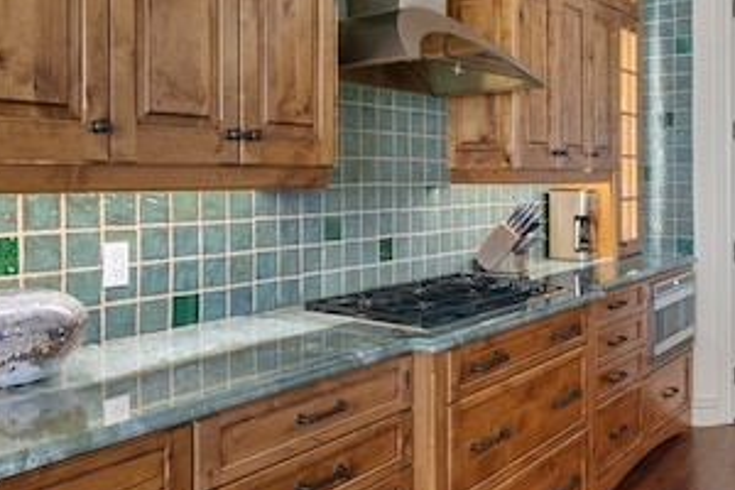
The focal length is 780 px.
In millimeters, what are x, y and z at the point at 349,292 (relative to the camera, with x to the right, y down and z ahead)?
(-53, 161, 2760)

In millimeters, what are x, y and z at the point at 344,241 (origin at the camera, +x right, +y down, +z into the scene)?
(-71, -19, 2742)

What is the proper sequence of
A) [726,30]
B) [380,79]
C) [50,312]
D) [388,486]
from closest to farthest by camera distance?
[50,312] → [388,486] → [380,79] → [726,30]

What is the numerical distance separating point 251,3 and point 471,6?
139 centimetres

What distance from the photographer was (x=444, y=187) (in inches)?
127

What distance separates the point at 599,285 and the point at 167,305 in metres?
1.62

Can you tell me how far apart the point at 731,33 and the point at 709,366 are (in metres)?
1.84

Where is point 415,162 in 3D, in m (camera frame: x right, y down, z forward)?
(0.20, -0.33, 3.05)

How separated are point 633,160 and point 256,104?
2.81m

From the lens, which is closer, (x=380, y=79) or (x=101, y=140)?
(x=101, y=140)

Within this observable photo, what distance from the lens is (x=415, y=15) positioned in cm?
235

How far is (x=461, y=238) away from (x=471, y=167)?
348mm

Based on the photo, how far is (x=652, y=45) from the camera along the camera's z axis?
4160 millimetres

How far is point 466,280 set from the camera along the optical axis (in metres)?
3.01

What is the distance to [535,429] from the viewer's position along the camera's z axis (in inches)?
100

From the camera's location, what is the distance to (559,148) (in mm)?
3304

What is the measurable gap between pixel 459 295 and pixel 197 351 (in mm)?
1021

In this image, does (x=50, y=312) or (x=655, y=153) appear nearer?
(x=50, y=312)

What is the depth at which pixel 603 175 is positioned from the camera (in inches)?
145

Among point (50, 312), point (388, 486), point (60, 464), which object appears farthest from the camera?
point (388, 486)

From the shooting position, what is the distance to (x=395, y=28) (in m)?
2.28

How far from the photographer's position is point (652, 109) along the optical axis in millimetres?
4169

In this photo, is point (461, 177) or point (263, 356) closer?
point (263, 356)
